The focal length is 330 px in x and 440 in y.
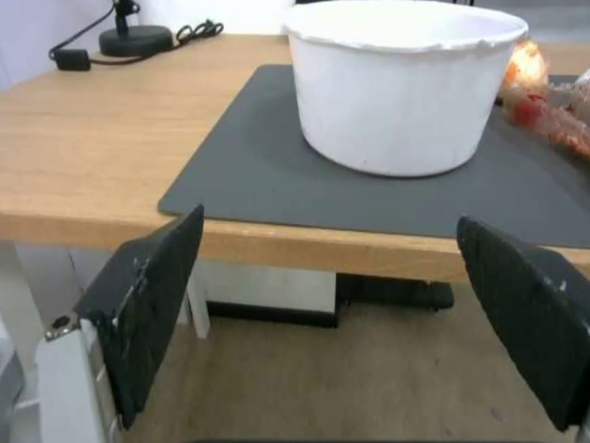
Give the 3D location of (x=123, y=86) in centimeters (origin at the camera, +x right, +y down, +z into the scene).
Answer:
(-26.9, -15.9, 52.8)

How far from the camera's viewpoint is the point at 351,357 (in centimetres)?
111.1

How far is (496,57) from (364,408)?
0.90 meters

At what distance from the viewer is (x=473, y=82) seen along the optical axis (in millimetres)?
264

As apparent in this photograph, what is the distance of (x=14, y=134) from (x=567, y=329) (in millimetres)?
529

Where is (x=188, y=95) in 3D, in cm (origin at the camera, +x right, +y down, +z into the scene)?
(-15.5, -13.9, 49.2)

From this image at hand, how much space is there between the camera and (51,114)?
0.45 meters

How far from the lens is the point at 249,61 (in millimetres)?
637

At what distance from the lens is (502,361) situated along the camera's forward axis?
1.08 meters

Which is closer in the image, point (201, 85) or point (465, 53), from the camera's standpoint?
point (465, 53)

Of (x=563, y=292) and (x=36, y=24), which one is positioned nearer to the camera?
(x=563, y=292)

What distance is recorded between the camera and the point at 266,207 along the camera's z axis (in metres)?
0.28

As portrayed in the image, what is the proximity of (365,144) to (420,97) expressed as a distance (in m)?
0.05

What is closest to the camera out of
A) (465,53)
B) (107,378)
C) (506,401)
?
(107,378)

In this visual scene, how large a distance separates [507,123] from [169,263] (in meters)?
0.43

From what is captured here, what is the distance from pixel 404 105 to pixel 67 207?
298mm

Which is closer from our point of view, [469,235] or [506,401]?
[469,235]

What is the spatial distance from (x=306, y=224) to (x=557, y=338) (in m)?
0.20

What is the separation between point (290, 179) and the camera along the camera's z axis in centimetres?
31.2

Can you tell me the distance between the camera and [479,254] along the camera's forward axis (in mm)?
109

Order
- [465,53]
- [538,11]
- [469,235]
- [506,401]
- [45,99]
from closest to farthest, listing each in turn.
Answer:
[469,235], [465,53], [45,99], [506,401], [538,11]

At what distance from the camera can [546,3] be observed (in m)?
2.59

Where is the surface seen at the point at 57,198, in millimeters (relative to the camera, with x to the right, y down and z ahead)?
(-219, -16, 309)
